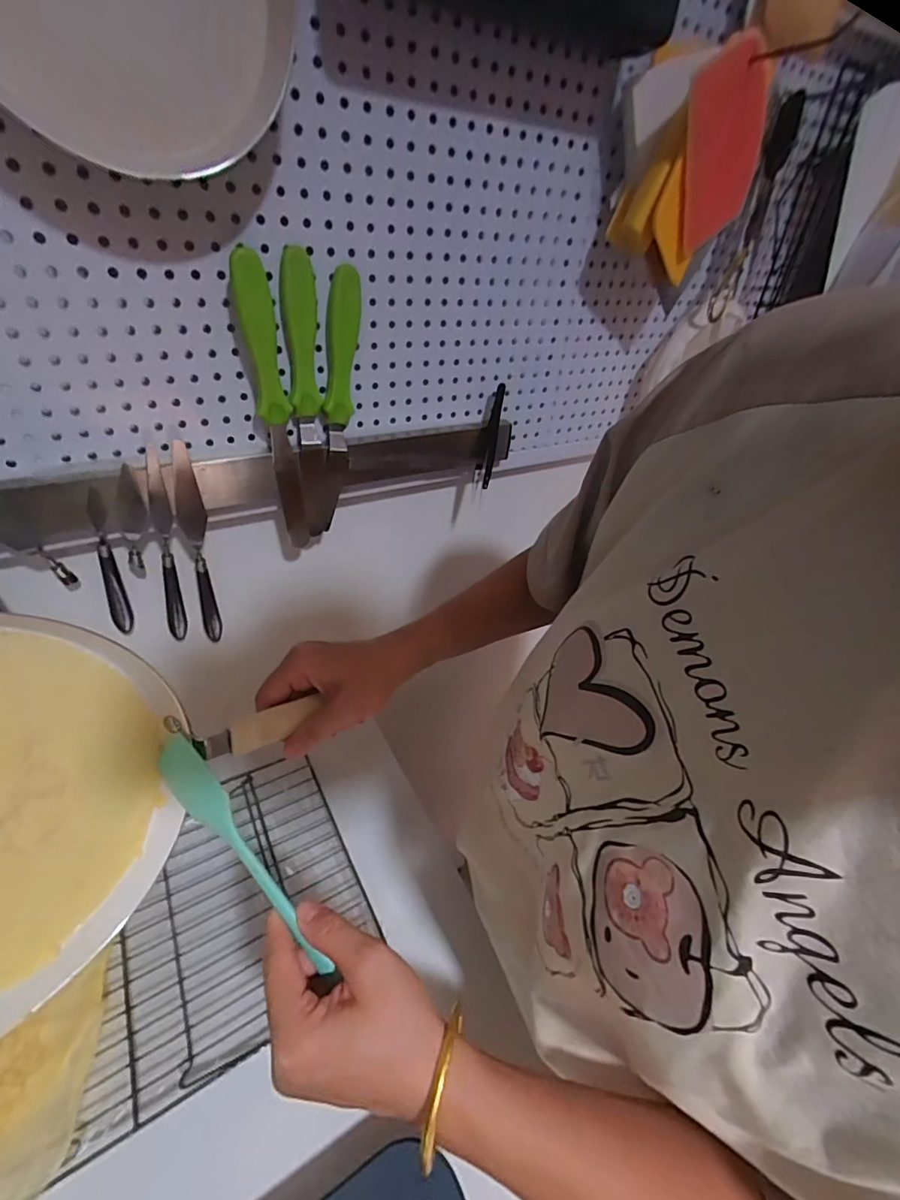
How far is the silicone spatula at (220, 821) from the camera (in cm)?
29.2
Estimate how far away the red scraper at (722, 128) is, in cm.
38.9
